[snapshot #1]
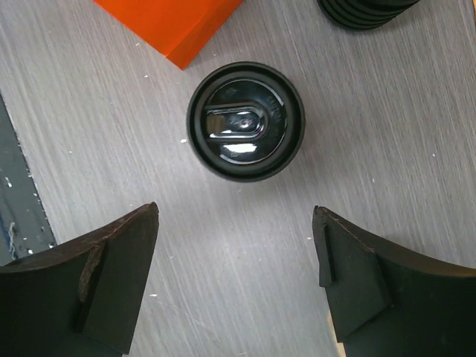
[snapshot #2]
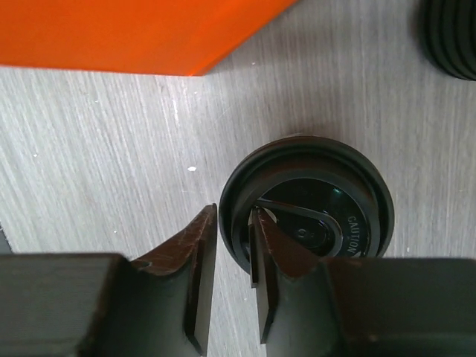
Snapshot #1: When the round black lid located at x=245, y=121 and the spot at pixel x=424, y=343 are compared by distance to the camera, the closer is the spot at pixel x=424, y=343.
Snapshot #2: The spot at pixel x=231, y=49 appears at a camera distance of 8 inches.
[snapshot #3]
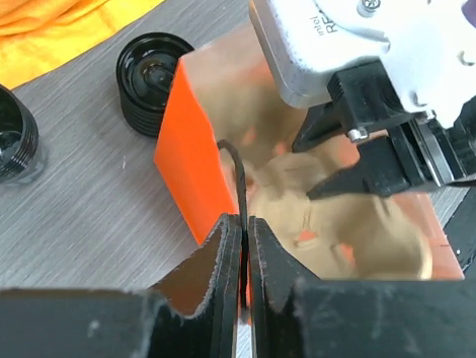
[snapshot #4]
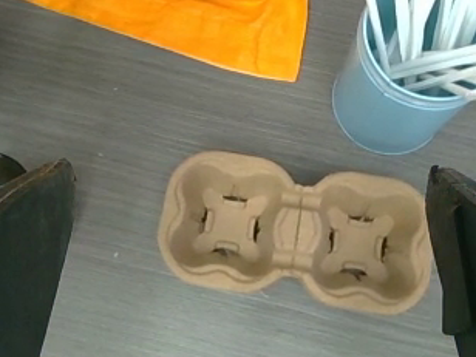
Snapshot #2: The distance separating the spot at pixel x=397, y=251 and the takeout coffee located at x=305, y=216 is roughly 7 inches.
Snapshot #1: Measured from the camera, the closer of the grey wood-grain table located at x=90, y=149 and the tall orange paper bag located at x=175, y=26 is the tall orange paper bag.
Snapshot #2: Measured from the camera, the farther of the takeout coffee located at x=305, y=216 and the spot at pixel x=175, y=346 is the takeout coffee located at x=305, y=216.
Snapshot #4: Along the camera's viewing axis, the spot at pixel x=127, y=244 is 21 inches out.
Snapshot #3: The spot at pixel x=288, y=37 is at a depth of 5 inches.
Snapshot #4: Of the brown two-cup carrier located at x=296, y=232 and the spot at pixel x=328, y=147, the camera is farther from the spot at pixel x=328, y=147.
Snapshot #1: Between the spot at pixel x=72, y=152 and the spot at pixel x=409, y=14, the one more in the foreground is the spot at pixel x=409, y=14.
